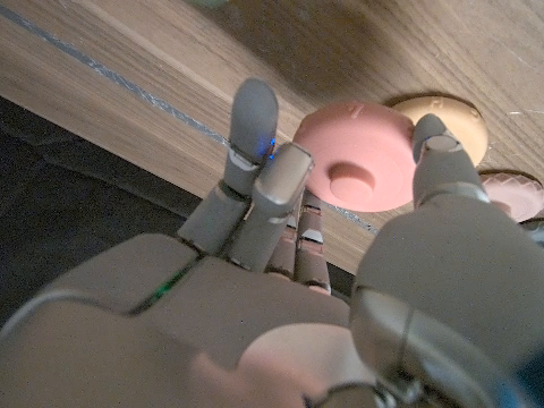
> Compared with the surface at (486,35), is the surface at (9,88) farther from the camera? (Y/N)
Y.
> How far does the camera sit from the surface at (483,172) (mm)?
212mm.
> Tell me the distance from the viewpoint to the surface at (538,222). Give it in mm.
231mm.
